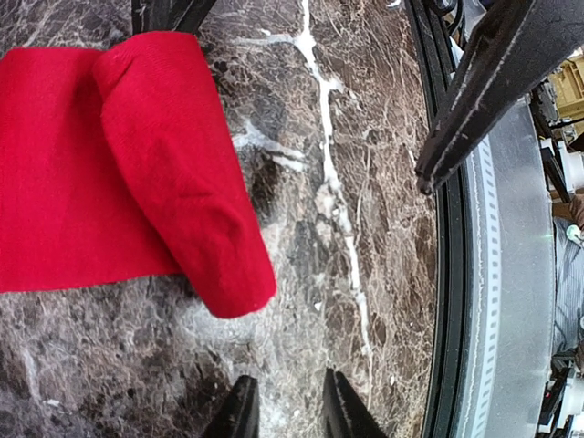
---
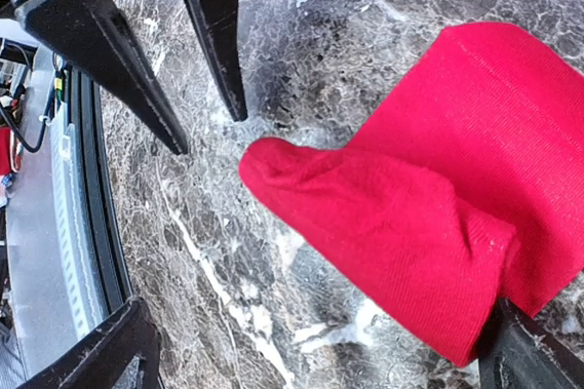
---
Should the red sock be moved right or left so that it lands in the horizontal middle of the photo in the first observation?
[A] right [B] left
A
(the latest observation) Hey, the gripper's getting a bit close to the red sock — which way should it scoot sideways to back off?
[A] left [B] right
A
